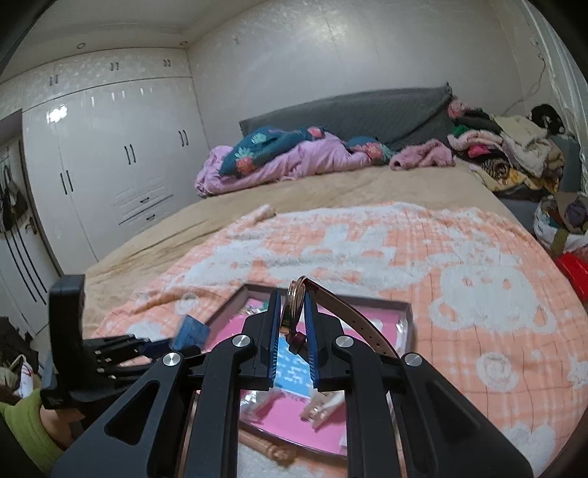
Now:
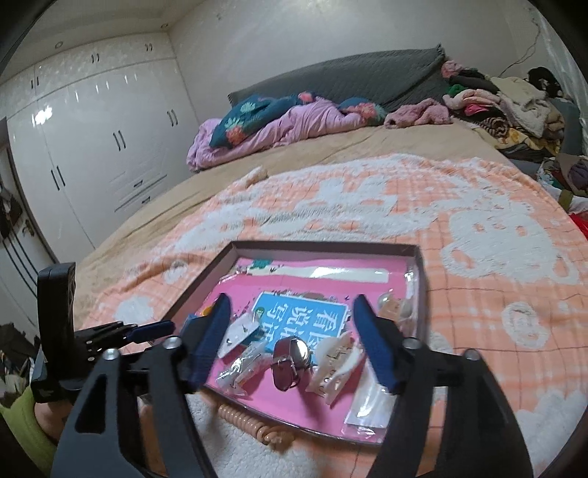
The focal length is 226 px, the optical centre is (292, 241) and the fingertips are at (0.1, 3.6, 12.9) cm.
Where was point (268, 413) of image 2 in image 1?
[277, 434]
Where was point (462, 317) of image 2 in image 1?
[441, 364]
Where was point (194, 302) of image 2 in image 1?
[209, 336]
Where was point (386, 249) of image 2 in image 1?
[382, 304]
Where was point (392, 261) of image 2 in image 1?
[386, 314]
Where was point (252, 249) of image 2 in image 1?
[262, 292]
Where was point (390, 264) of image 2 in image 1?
[384, 316]
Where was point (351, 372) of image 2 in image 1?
[337, 405]
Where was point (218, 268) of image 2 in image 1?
[231, 307]
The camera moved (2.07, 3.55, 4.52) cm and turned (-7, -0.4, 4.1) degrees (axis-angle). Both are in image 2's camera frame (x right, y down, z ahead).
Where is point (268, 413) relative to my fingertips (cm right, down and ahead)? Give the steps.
Same point in image 1: (277, 434)
Lens distortion: too large to triangulate
Estimated depth: about 16.9 cm
Right of the camera: about -2.2 cm
Down from the camera: about 16.4 cm
From the fingertips = (right, down, depth) - fingertips = (-2.2, 16.4, 16.9) - (0.1, 3.6, 12.9) = (-2.3, 12.8, 4.0) cm
Between the fingers? no
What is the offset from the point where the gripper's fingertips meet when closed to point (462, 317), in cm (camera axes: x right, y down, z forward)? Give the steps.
Same point in image 1: (441, 364)
Lens distortion: too large to triangulate
Estimated depth: about 18.0 cm
Right of the camera: about 18.3 cm
Down from the camera: about 8.1 cm
From the fingertips = (right, down, depth) - fingertips = (18.3, 8.1, 18.0) - (0.1, 3.6, 12.9) = (18.2, 4.5, 5.1) cm
Between the fingers? no
